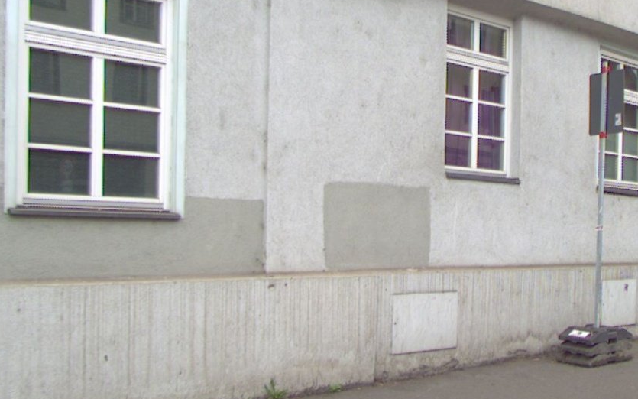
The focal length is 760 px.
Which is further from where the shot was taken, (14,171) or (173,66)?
(173,66)

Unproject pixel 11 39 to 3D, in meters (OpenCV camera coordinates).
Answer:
(-1.95, -0.98, 5.11)

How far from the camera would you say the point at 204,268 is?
581 centimetres

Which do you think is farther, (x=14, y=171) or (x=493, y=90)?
(x=493, y=90)

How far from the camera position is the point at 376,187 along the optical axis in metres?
6.70

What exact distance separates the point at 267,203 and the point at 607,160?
4.95m

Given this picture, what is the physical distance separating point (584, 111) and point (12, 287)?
6.29 metres

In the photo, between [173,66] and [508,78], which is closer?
[173,66]

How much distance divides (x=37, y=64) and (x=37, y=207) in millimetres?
910

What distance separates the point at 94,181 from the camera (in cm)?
545

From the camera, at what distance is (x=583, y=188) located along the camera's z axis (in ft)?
27.9

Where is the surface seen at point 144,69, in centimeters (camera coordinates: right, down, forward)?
(-126, -90, 570)

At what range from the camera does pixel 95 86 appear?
5.47 m

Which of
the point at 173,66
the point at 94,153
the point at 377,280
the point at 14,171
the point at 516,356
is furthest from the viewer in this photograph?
the point at 516,356

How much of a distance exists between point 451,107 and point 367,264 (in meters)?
2.13

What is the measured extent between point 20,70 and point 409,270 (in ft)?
11.4

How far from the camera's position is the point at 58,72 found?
5.34m

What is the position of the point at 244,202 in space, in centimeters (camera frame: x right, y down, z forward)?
(-57, 3, 602)

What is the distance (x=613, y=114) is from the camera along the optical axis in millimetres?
7668

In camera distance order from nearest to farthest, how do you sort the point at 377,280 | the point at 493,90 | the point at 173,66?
1. the point at 173,66
2. the point at 377,280
3. the point at 493,90

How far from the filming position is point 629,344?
25.0 ft

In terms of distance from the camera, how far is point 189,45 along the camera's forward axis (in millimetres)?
5793

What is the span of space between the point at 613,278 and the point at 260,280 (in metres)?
4.74
